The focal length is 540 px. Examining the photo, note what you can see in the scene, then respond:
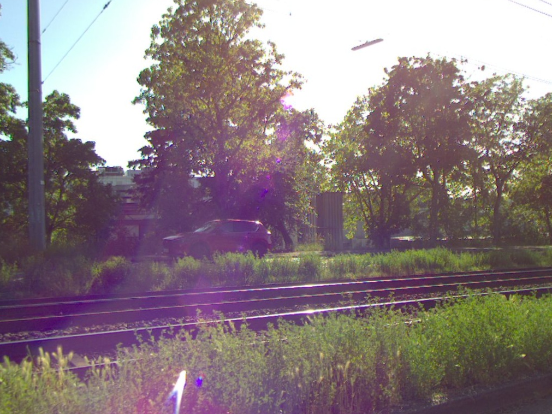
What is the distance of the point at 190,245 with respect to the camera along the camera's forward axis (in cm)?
2000

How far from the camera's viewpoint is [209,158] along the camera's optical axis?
2699cm

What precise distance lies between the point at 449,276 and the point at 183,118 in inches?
648

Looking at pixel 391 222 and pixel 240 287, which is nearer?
pixel 240 287

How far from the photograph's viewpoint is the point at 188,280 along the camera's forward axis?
12.1 metres

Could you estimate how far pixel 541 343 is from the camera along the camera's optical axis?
5359 mm

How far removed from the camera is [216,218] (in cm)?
3448

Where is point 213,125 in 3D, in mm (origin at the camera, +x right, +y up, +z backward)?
(-3058, 3772, -25865)

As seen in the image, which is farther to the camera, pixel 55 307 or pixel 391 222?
pixel 391 222

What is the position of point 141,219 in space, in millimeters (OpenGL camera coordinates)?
(-15647, -1373, -61764)

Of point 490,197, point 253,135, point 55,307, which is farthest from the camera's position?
point 490,197

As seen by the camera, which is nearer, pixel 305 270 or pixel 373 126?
pixel 305 270

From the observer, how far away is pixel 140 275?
36.7 ft

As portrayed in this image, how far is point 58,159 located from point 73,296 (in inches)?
619

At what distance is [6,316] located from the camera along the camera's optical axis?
27.8ft

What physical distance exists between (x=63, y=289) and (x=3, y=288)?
1067 mm

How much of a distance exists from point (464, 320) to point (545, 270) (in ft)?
47.4

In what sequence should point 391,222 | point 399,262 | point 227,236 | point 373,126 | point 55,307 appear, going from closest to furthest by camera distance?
1. point 55,307
2. point 399,262
3. point 227,236
4. point 391,222
5. point 373,126

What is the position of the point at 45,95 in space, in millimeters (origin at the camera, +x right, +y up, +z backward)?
(-10213, 4710, -23443)

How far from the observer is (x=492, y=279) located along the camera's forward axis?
549 inches

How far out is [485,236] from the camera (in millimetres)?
40269

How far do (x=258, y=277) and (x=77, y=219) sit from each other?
17204mm

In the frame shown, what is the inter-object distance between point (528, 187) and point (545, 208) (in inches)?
164
